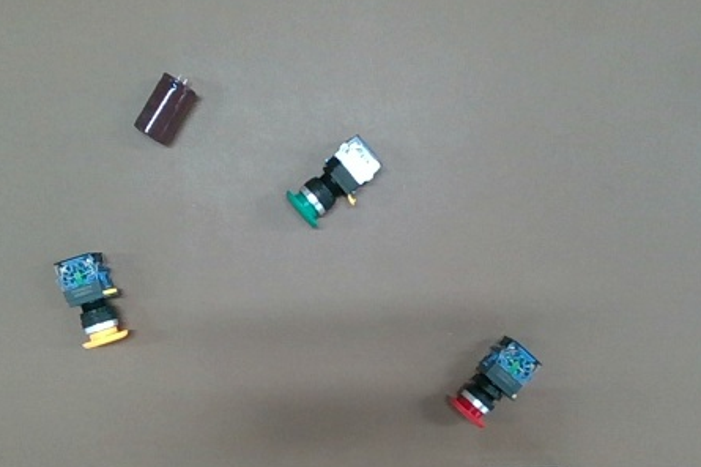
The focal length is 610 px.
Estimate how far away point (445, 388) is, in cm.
55.2
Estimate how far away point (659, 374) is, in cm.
54.8
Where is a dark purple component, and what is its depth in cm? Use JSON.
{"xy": [169, 104], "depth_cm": 49.4}
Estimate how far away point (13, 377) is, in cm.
55.4
